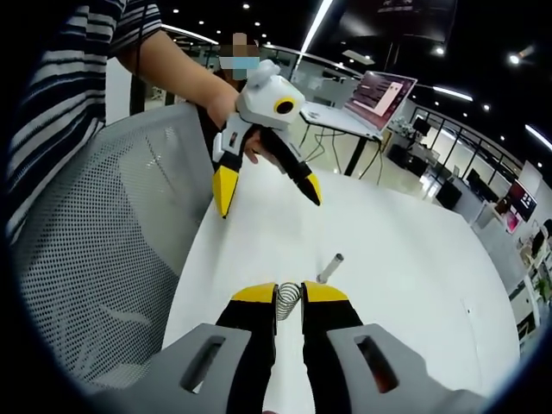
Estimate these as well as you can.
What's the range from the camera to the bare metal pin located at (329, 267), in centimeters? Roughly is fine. 22 cm
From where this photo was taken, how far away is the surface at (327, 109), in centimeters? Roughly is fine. 66 cm
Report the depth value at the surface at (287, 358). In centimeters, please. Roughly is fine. 15 cm
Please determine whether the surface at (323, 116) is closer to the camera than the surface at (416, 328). nope
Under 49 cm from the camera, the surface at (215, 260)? yep
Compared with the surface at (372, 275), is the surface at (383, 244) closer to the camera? nope
